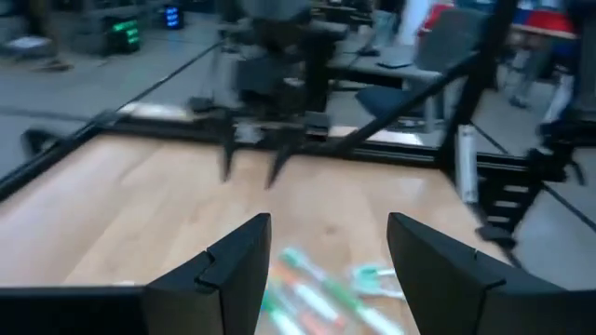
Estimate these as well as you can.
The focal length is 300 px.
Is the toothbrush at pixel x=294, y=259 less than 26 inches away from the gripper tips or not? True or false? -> true
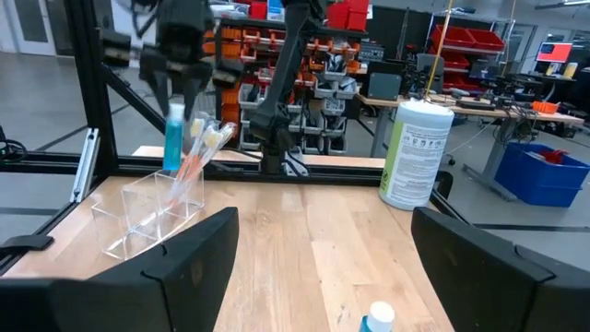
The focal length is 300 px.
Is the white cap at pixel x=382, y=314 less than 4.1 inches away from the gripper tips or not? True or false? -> false
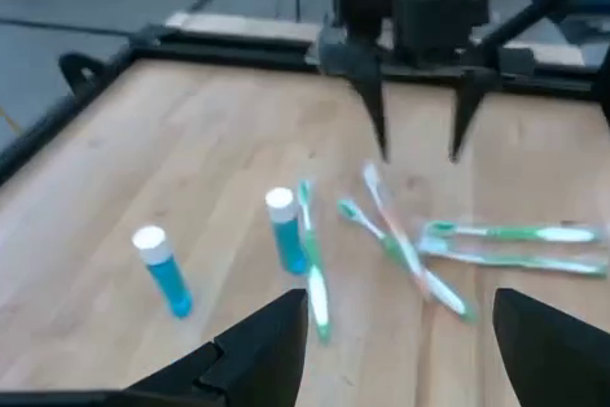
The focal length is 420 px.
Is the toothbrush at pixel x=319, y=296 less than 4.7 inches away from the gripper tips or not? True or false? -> false
